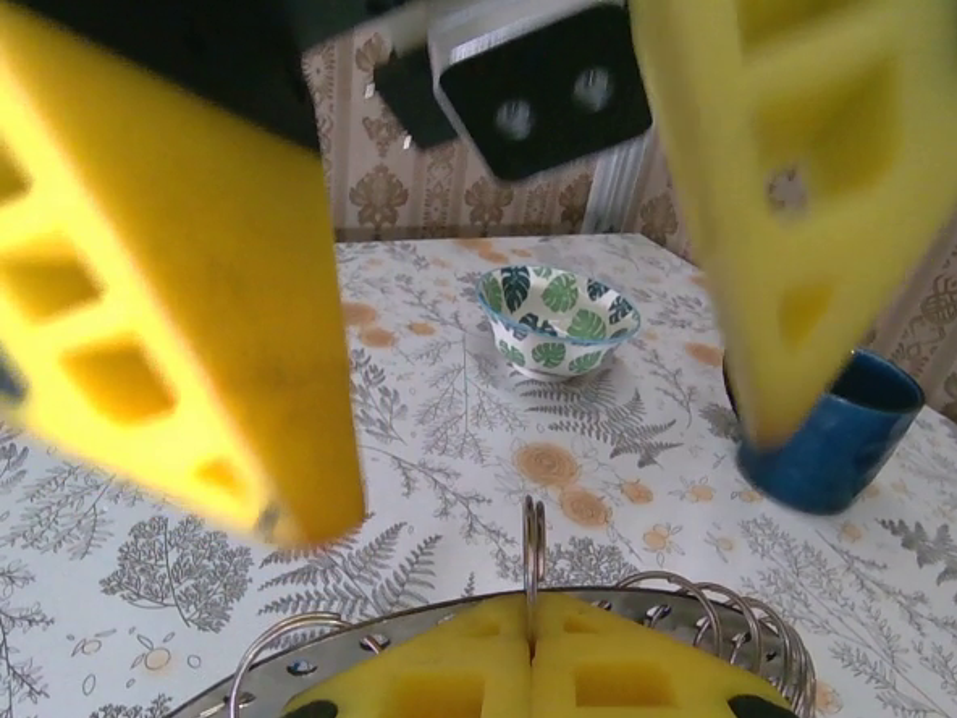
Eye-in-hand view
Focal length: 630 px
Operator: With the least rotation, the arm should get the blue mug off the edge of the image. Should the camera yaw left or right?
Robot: Left
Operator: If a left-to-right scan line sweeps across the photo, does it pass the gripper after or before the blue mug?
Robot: Before
